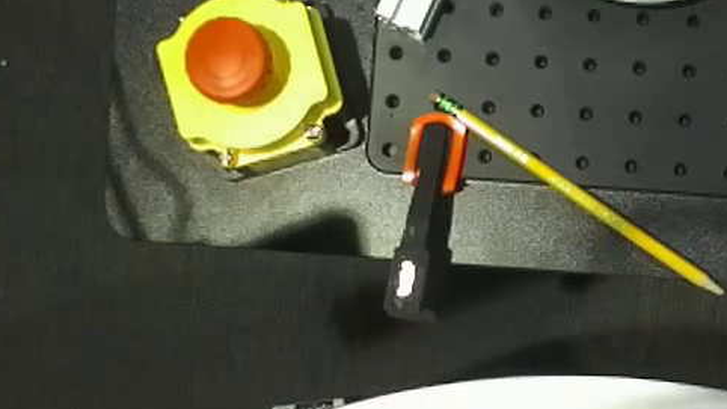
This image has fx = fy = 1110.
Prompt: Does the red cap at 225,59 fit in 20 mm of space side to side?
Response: No

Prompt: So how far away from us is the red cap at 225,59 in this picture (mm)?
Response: 546 mm

